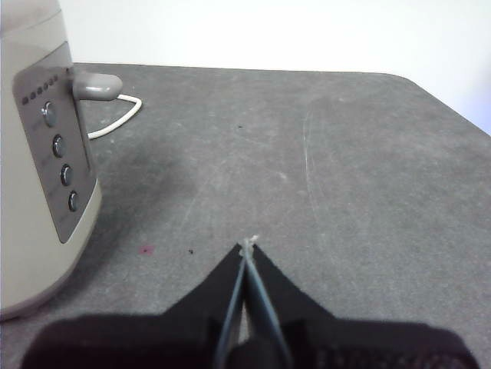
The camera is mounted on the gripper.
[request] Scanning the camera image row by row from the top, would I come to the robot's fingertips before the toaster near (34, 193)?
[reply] No.
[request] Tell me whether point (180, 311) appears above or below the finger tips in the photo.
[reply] Below.
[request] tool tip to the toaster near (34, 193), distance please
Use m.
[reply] 0.13 meters.
